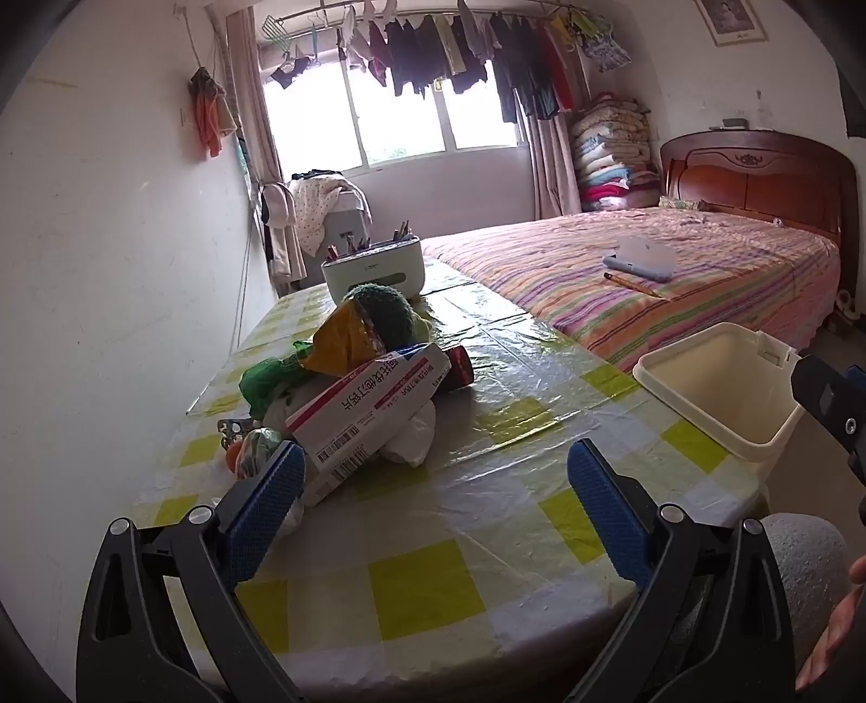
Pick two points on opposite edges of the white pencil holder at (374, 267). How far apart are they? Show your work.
Physical size ~ 19.3 cm
Edges: (328, 288), (424, 265)
Size in the image = sqrt((424 - 328)**2 + (288 - 265)**2) = 99 px
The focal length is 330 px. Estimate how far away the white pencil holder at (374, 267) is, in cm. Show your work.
Distance from the camera = focal length * physical size / size in the image = 330 * 19.3 / 99 = 64.3 cm
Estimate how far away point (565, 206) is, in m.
2.611
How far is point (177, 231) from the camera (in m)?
0.735
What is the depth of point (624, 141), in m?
1.983
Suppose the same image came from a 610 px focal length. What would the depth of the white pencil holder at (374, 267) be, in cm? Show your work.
Distance from the camera = focal length * physical size / size in the image = 610 * 19.3 / 99 = 118.9 cm
